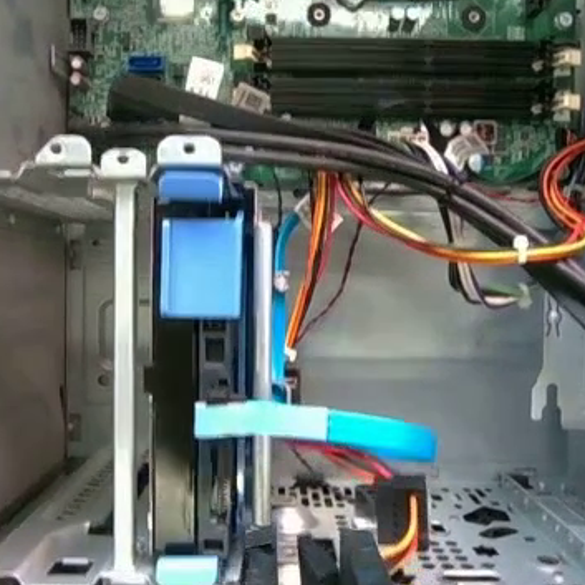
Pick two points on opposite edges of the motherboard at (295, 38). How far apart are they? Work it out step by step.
Actual size ≈ 24.1 cm
Opposite edges: (72, 38), (572, 38)
Size in the image = 572 − 72 = 500 px
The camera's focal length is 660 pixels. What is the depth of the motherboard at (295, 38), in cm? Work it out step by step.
Depth = focal length × actual size ÷ size in the image = 660 × 24.1 ÷ 500 = 31.8 cm
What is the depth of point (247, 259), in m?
0.187
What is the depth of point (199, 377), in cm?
18.3
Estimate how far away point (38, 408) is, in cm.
28.3
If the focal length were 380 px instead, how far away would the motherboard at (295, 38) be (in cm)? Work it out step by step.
Depth = focal length × actual size ÷ size in the image = 380 × 24.1 ÷ 500 = 18.3 cm
